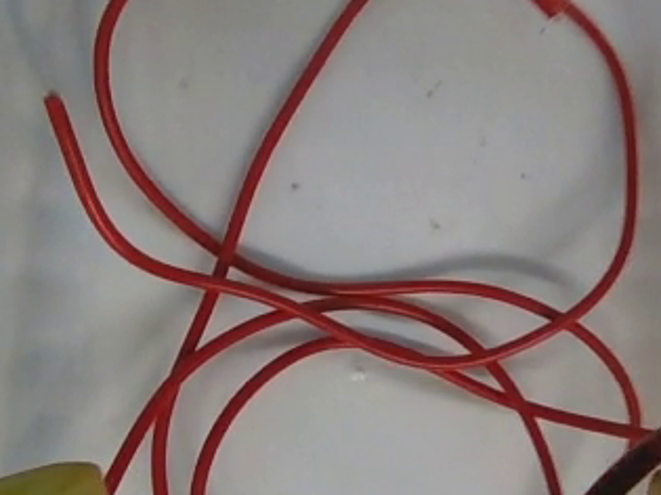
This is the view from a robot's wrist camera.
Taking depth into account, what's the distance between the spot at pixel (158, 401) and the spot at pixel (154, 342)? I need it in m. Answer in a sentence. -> The estimated distance from the spot at pixel (154, 342) to the spot at pixel (158, 401) is 0.013 metres.
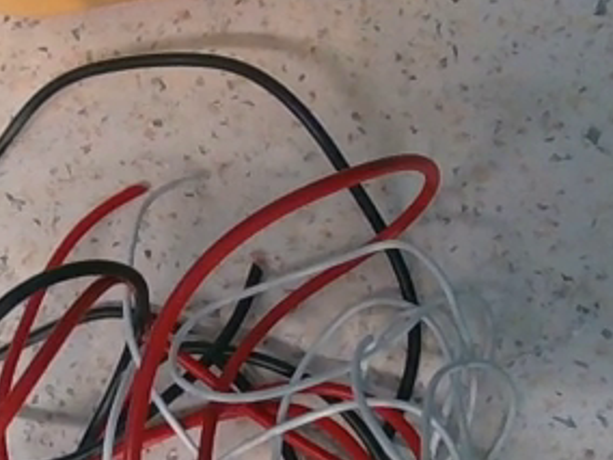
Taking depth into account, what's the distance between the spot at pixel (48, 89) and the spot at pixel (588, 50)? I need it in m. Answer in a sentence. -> The estimated distance from the spot at pixel (588, 50) to the spot at pixel (48, 89) is 0.135 metres.
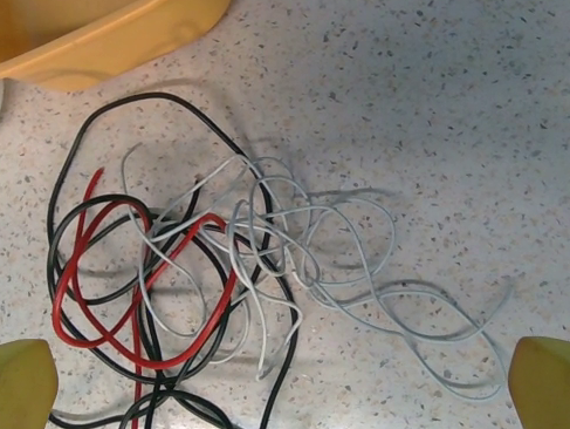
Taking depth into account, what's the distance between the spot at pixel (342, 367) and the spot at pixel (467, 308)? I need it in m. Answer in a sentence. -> The estimated distance from the spot at pixel (467, 308) to the spot at pixel (342, 367) is 0.065 metres.
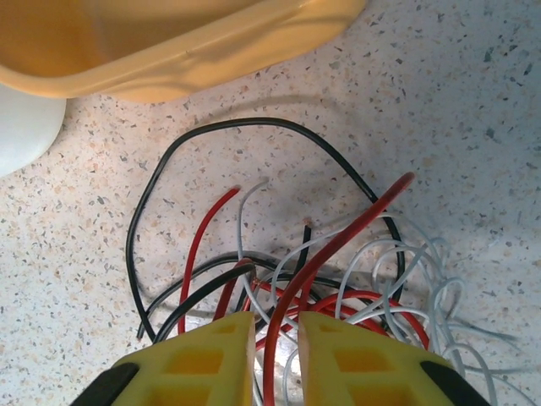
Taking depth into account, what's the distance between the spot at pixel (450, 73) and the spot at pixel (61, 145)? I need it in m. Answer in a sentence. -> The estimated distance from the spot at pixel (61, 145) to the spot at pixel (450, 73) is 0.196 metres.
